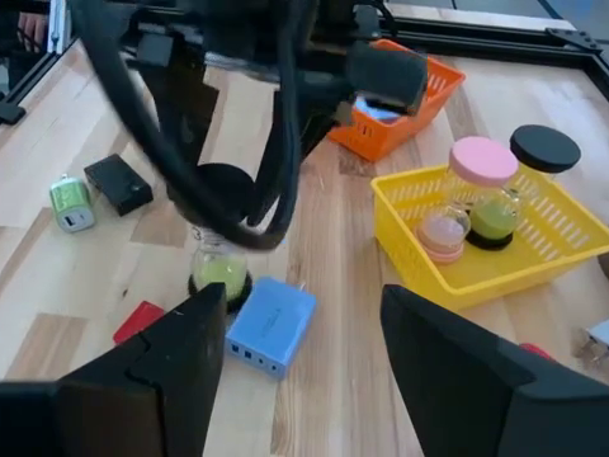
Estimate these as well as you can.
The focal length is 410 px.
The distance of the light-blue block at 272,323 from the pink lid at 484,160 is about 18.1 cm.
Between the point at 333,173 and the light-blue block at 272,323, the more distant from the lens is the point at 333,173.
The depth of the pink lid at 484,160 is 29.1 cm.
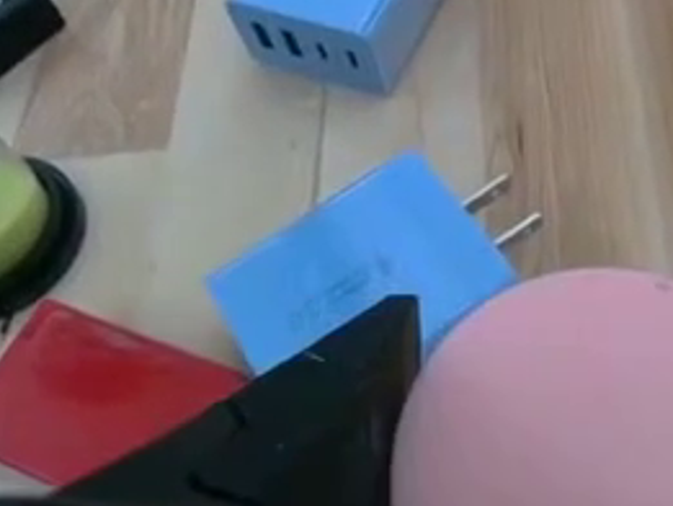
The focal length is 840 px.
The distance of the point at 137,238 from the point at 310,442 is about 17.0 cm.
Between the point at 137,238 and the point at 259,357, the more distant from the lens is the point at 137,238.
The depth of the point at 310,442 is 7.2 cm.
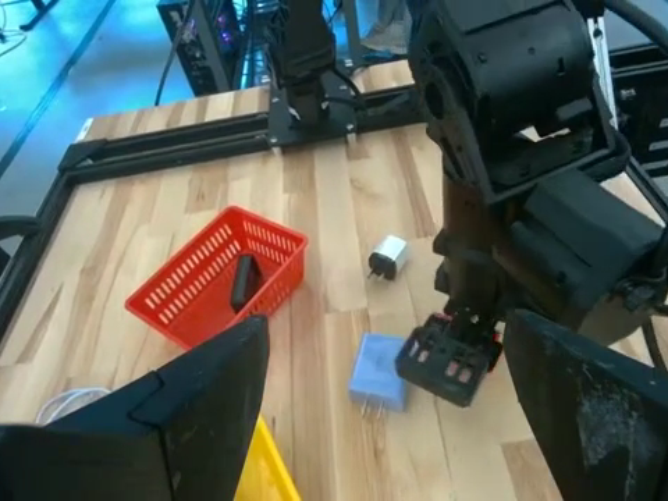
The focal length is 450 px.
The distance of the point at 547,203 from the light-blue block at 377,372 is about 21.9 cm.
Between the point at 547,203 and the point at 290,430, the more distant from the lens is the point at 290,430.
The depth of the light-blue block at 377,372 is 37.2 cm.
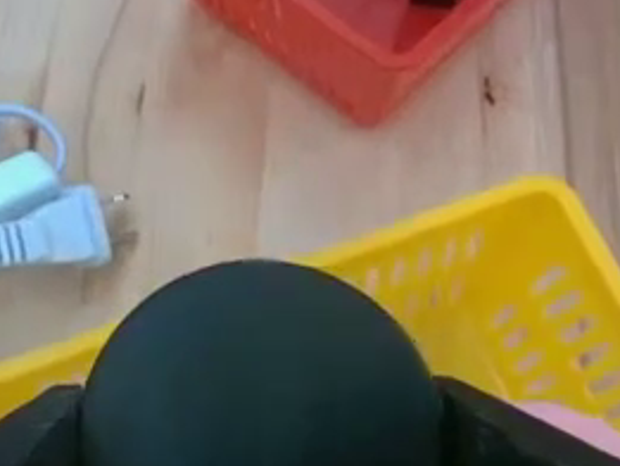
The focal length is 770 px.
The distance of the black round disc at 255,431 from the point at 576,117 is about 21.1 cm.
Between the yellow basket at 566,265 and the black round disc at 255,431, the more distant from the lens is the yellow basket.
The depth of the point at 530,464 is 8.1 cm.
